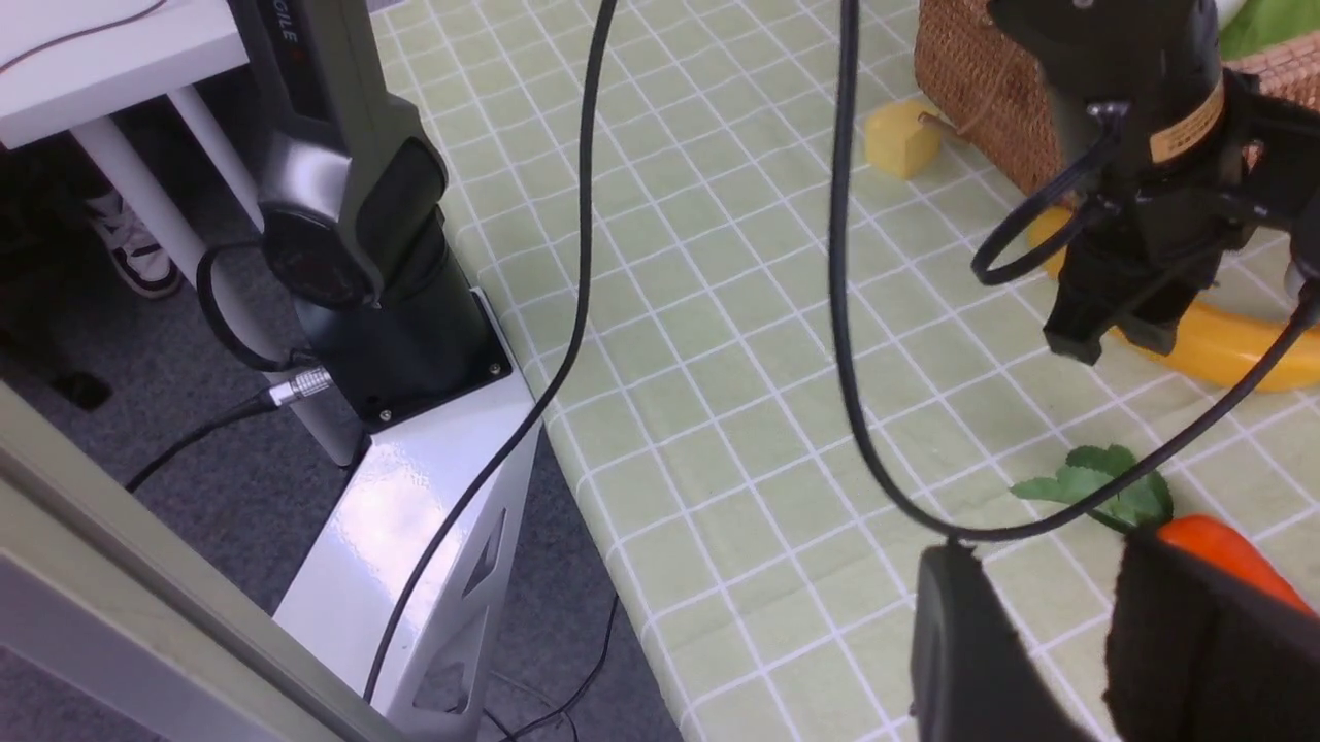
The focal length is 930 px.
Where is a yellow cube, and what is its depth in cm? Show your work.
Position in the image: (900, 137)
Opposite edges: (902, 101), (902, 178)
Span in pixels = 178 − 101 = 77 px
Physical span ≈ 5.0 cm
Depth = focal length × physical span / span in pixels = 930 × 5.0 / 77 = 60.4 cm
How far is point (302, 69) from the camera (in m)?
0.405
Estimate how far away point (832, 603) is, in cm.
46.4
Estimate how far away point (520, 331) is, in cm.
60.8
